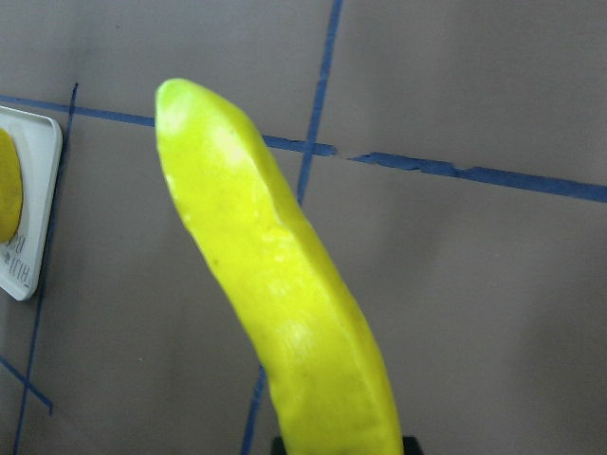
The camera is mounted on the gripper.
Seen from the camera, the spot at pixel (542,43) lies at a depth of 11 inches.
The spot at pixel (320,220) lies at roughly 15 inches from the camera.
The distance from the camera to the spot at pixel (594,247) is 10 inches.
